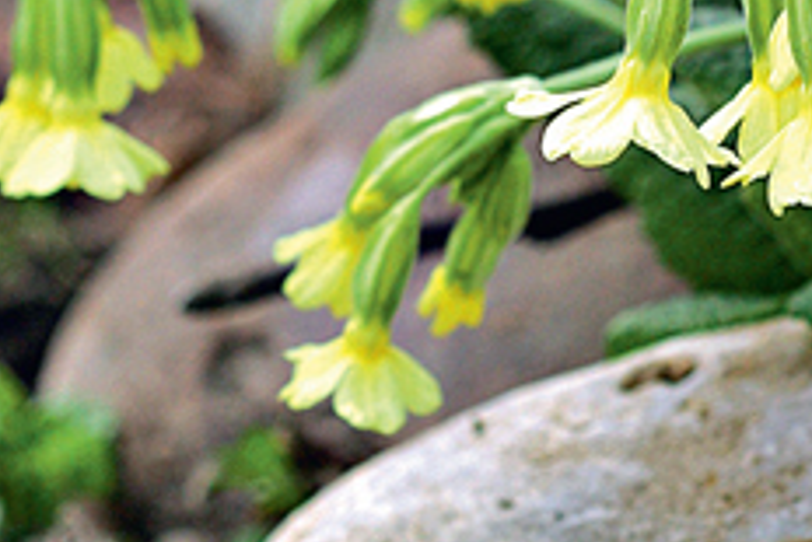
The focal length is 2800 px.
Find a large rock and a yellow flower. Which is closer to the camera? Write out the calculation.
Large rock: at (250, 340), depth ≈ 53.4 cm
Yellow flower: at (624, 120), depth ≈ 33.4 cm
Compare the depths: 33.4 < 53.4
Closer: yellow flower
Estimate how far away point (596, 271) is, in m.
0.506
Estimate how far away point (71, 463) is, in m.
0.511
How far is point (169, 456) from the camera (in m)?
0.528
